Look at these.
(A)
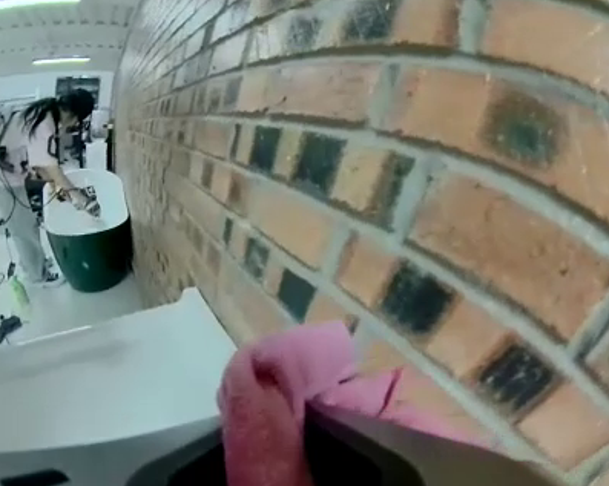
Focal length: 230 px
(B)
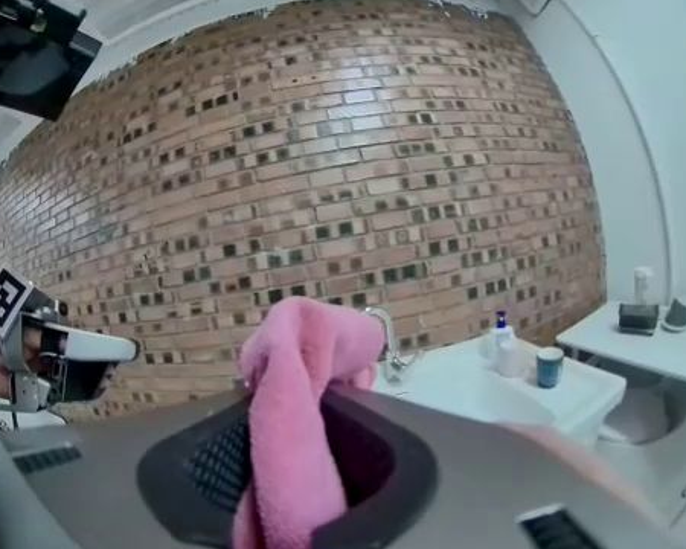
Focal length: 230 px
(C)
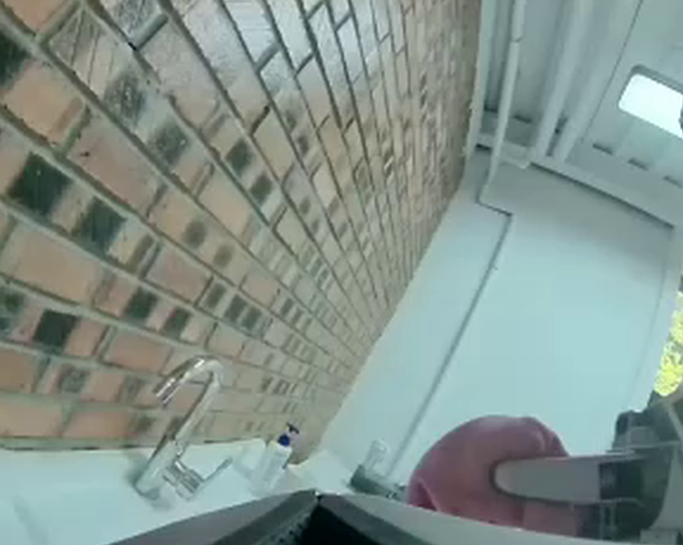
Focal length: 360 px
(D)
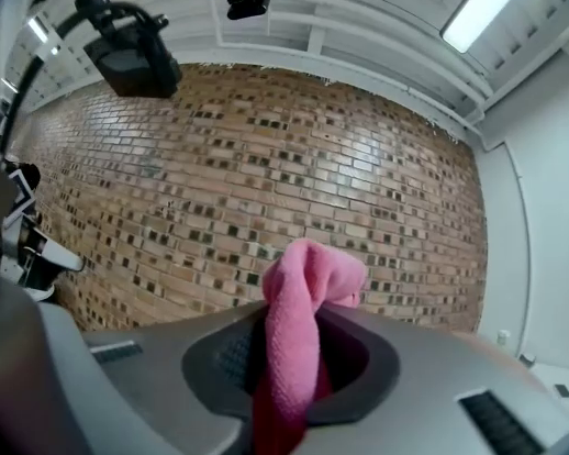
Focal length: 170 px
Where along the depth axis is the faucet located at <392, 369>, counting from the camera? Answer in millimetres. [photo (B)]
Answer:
730 mm, roughly.
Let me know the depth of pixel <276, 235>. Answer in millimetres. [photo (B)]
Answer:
Approximately 730 mm.
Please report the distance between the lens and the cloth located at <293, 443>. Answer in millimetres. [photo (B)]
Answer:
About 58 mm.
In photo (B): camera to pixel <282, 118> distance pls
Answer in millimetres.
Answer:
Estimated at 710 mm.
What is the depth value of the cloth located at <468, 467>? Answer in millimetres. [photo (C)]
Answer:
About 239 mm from the camera.
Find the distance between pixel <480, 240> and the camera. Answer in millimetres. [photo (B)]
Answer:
831 mm from the camera.
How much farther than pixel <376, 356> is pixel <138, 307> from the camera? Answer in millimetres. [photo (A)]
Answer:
Depth difference is 1056 mm.
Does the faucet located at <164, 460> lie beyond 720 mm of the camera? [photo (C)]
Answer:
no
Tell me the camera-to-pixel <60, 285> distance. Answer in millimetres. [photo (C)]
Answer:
The camera is 311 mm from pixel <60, 285>.
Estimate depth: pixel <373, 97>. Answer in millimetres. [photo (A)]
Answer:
Approximately 152 mm.
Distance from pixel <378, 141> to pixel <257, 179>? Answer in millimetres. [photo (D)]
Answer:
Best guess: 763 mm.
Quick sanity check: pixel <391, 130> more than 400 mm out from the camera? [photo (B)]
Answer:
yes
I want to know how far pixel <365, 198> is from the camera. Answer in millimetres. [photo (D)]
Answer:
Estimated at 779 mm.
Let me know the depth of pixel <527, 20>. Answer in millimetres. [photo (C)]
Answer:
It's roughly 1462 mm from the lens.
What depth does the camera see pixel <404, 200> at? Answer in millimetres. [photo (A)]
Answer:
The camera is 145 mm from pixel <404, 200>.
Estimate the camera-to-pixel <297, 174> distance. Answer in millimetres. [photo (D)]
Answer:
776 mm or so.
